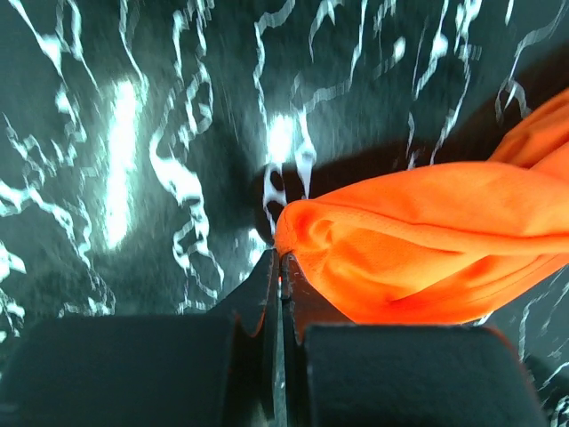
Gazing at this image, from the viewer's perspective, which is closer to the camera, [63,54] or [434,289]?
[63,54]

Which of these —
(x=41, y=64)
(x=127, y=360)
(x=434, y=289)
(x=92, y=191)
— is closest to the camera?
(x=127, y=360)

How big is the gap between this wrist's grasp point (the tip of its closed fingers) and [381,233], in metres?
0.054

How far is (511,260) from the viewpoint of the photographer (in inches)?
7.19

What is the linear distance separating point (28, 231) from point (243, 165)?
104 millimetres

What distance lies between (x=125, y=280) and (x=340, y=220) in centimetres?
11.3

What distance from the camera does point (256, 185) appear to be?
0.173 metres

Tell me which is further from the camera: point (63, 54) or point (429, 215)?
point (429, 215)

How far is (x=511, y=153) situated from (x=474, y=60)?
0.053 meters

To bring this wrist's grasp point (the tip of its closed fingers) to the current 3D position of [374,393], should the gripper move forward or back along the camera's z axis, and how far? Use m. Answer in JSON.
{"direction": "back", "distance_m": 0.113}

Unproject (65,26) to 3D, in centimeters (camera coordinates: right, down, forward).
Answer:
(-8.7, -7.5, 13.5)

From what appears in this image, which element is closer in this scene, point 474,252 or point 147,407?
point 147,407

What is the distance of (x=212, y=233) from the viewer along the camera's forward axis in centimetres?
17.7

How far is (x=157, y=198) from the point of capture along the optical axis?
0.166m

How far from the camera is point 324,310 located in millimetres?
85

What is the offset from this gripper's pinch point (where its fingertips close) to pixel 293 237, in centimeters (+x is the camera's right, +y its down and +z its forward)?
(0.6, -1.0, 0.8)

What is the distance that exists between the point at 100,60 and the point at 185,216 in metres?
0.076

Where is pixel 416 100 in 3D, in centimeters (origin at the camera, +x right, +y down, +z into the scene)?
(6.6, -5.9, 17.4)

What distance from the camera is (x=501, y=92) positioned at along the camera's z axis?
0.181m

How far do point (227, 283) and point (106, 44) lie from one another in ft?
0.408

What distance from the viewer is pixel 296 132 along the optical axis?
16.8 centimetres

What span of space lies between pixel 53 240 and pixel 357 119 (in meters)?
0.158

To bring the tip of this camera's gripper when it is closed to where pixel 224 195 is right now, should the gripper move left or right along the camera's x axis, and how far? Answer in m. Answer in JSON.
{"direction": "left", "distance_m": 0.028}

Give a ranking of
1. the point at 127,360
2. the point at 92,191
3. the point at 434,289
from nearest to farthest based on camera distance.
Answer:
1. the point at 127,360
2. the point at 92,191
3. the point at 434,289

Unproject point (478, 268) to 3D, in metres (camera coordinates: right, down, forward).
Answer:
(0.105, 0.028, 0.188)

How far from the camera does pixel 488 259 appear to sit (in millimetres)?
184

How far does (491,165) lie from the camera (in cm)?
16.7
